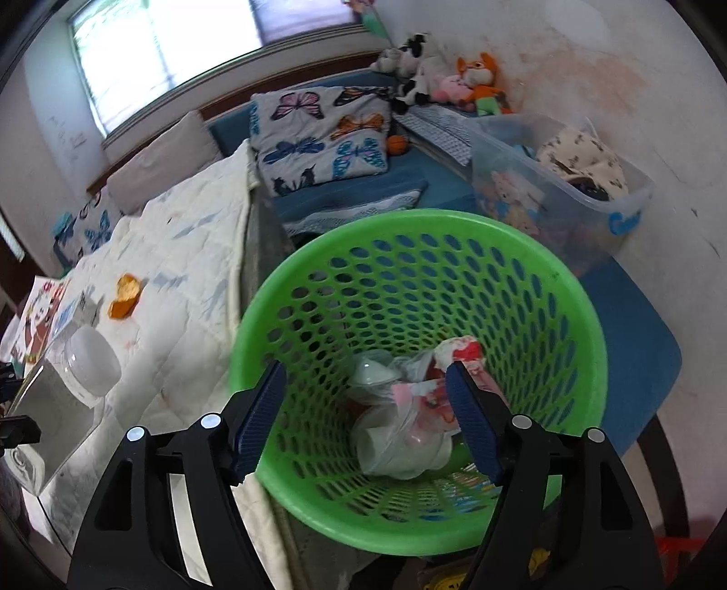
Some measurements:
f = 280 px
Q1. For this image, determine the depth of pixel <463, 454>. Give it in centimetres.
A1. ~29.9 centimetres

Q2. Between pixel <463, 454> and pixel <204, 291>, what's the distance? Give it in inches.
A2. ~14.2 inches

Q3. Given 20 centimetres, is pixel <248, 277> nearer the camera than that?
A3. no

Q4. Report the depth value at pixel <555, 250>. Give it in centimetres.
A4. ~47.4 centimetres

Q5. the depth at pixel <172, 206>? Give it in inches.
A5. ~16.6 inches

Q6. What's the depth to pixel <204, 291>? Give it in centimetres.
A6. ~25.3 centimetres

